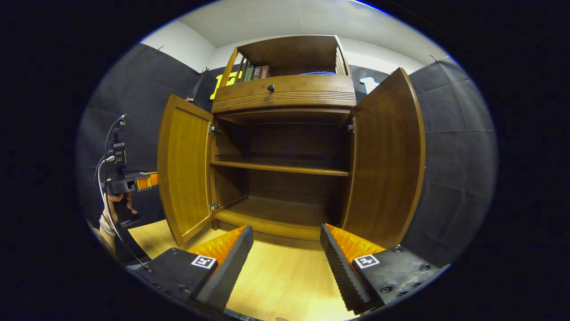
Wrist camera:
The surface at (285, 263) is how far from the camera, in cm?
40cm from the camera.
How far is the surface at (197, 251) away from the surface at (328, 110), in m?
approx 0.48m
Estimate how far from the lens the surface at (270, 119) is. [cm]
It's 60cm away.
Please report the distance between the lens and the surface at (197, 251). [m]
Looks like 0.08m.
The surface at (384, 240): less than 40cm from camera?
Yes.
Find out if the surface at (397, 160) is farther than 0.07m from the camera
Yes.
